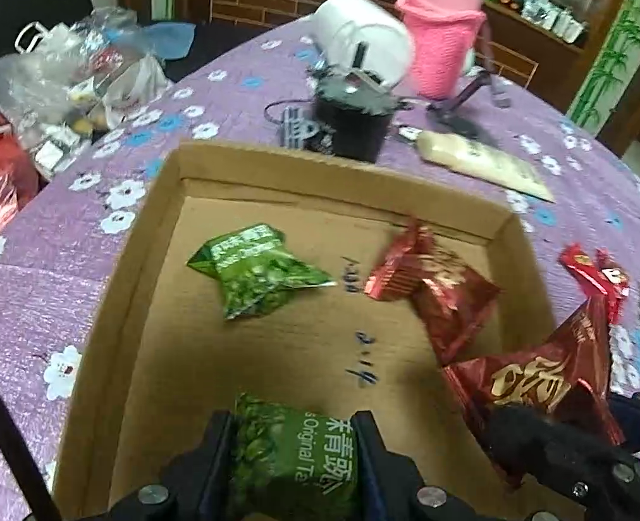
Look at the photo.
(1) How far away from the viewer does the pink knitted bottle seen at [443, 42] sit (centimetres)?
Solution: approx. 34.3cm
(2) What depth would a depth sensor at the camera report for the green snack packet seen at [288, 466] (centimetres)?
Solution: approx. 8.6cm
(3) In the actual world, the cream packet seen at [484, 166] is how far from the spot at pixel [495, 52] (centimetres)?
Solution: approx. 85.7cm
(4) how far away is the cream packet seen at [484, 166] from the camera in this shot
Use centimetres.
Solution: approx. 30.1cm
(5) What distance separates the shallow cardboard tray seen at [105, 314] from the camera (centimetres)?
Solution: approx. 13.6cm
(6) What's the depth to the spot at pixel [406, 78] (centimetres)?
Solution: approx. 38.7cm
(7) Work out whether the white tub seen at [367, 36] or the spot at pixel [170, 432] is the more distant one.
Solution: the white tub seen at [367, 36]
